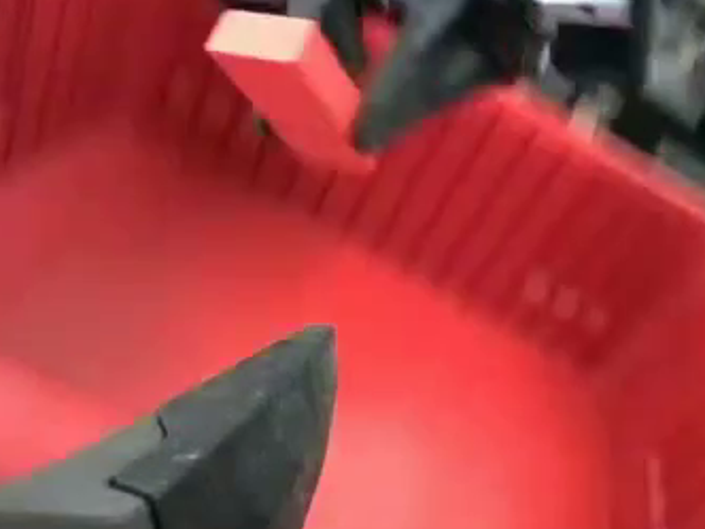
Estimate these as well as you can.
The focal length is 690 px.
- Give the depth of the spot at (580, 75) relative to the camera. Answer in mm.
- 245 mm
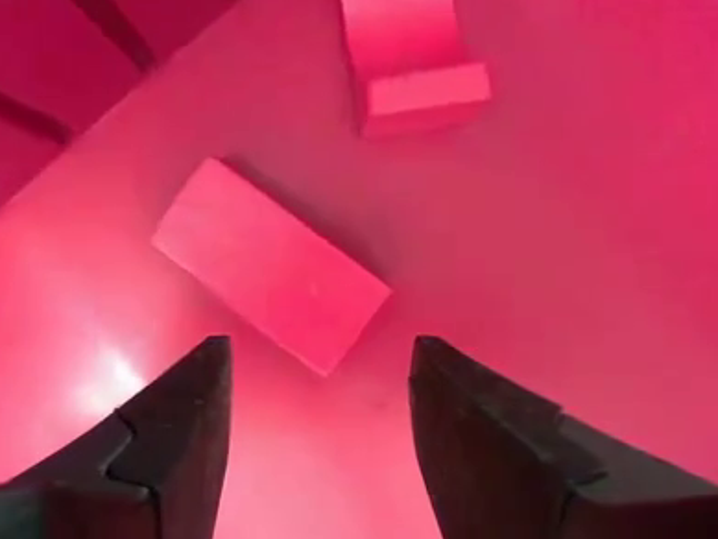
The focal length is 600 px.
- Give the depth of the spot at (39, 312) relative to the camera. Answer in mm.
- 167 mm
